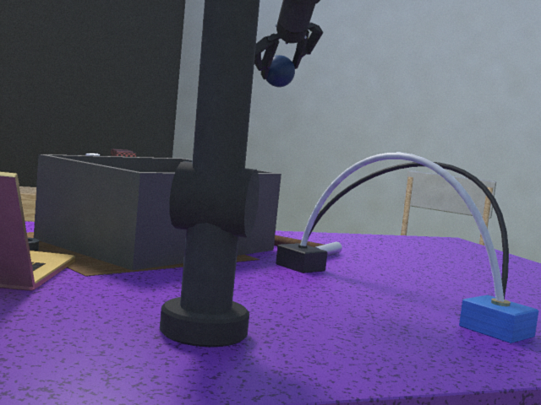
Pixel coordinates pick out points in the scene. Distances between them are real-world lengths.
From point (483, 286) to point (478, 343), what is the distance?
0.41m

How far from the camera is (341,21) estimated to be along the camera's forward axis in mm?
4805

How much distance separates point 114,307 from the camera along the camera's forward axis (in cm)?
94.9

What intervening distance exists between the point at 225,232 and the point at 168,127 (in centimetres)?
486.9

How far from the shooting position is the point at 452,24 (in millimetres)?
4390

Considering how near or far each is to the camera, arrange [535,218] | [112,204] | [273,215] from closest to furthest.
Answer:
[112,204]
[273,215]
[535,218]

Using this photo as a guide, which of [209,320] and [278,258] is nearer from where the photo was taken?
[209,320]

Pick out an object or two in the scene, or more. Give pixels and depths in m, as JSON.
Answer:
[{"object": "ball", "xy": [281, 72], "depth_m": 1.185}]

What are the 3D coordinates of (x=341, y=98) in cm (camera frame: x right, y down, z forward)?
(50.5, -74.6, 483.6)

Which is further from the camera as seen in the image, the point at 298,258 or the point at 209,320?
the point at 298,258

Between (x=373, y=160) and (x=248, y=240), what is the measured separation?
34.2 cm

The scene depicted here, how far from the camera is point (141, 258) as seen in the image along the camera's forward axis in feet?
3.88

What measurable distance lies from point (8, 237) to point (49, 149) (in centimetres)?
386.6

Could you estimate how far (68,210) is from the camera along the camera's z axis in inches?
50.28

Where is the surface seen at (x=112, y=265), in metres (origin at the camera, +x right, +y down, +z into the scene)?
(-0.278, 0.111, 1.194)

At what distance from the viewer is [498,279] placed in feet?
3.32

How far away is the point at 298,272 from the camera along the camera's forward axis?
129.3cm

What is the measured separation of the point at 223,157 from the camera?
0.81m
